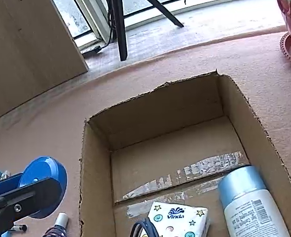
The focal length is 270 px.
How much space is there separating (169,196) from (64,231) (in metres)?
0.126

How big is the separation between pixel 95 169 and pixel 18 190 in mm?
134

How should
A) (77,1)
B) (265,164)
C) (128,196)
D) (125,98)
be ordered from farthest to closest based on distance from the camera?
(77,1)
(125,98)
(128,196)
(265,164)

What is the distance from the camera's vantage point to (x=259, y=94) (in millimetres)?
325

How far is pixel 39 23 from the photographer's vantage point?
473 mm

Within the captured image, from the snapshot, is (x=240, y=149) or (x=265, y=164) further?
(x=240, y=149)

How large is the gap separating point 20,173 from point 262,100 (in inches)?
11.16

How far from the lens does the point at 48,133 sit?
43.2 cm

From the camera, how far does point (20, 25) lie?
18.48 inches

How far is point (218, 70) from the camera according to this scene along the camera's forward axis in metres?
0.385

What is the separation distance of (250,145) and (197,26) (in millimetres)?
344

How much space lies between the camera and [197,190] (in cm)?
25.6

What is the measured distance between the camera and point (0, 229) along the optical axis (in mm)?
106

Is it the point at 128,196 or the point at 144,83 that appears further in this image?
the point at 144,83

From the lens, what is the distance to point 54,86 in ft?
1.797

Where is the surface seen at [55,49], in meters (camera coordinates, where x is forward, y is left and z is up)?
(0.505, 0.177, 0.146)

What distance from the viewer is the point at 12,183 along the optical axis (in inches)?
7.67

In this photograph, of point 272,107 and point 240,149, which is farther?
point 272,107

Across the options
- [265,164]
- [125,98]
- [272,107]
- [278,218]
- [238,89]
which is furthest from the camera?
[125,98]

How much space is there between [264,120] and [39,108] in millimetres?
405

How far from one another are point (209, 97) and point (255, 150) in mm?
89

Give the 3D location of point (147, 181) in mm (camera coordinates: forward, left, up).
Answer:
(284, -3, -68)

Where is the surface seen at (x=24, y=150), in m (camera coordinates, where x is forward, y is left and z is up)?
(0.428, 0.208, -0.046)
